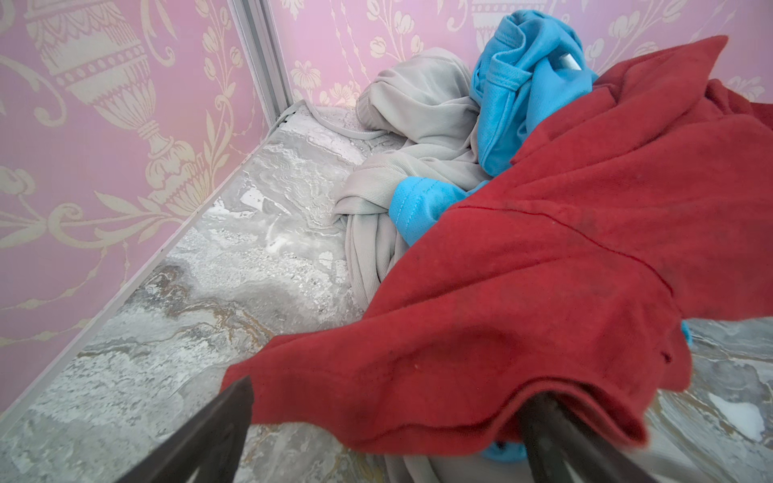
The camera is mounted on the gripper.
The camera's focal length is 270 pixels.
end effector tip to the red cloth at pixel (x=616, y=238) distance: 124 millimeters
